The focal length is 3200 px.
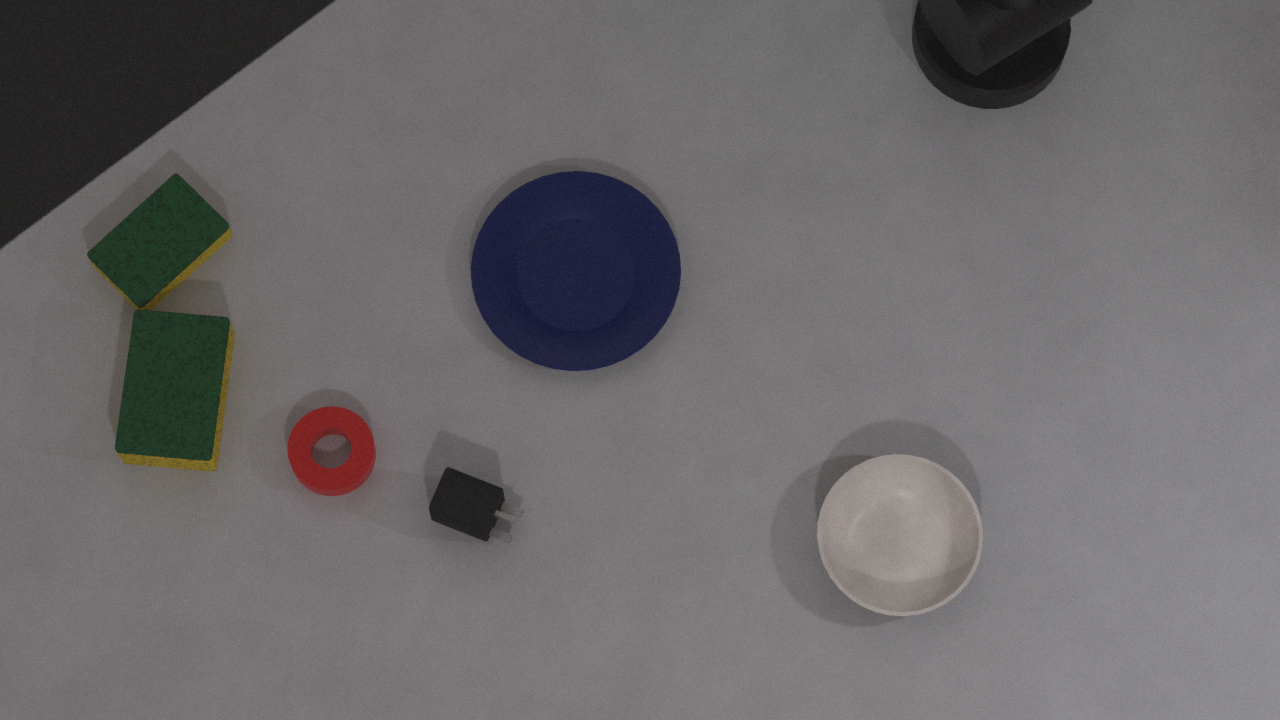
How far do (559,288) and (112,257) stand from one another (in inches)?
13.75

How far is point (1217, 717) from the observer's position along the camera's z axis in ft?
7.959

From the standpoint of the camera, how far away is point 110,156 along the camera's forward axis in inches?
131.57

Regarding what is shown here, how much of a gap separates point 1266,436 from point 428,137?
700 mm

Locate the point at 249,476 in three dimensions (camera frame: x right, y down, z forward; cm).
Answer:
(-30.2, 9.0, 247.6)

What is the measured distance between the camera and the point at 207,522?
2.466m

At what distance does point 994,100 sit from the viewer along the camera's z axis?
2.542m

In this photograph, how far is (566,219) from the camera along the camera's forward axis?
99.71 inches

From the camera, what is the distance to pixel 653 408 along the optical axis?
2493mm

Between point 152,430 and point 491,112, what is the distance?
376 mm

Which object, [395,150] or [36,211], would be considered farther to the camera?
[36,211]

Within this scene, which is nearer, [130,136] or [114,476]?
[114,476]

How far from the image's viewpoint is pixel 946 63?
253.8 centimetres

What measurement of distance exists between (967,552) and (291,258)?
578mm

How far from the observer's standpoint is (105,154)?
334.2 cm

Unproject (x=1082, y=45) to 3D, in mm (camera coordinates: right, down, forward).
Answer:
(356, -253, 2580)
